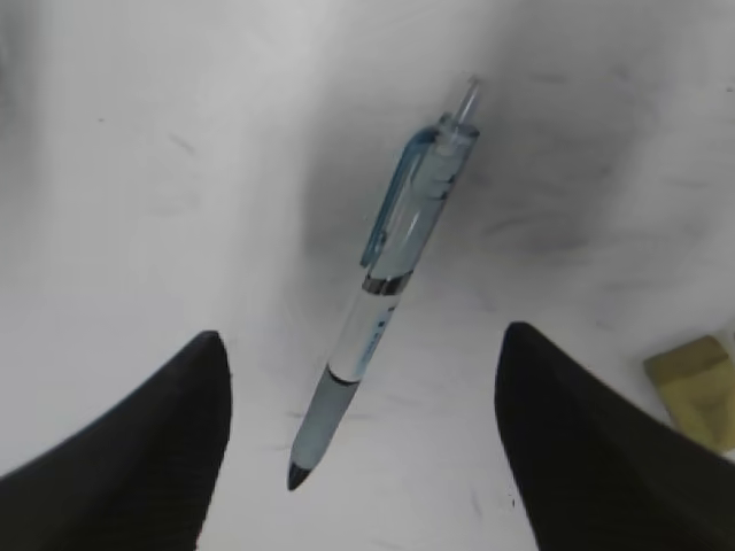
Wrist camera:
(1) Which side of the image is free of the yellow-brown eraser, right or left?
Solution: left
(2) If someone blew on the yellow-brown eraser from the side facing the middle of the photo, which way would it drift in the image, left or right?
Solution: right
